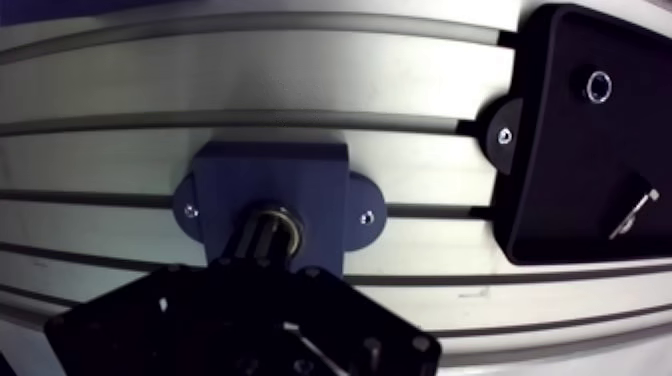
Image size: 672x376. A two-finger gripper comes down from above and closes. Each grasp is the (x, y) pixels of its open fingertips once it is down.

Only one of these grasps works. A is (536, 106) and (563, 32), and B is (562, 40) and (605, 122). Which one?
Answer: B

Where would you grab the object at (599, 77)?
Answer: [[575, 118], [594, 44]]

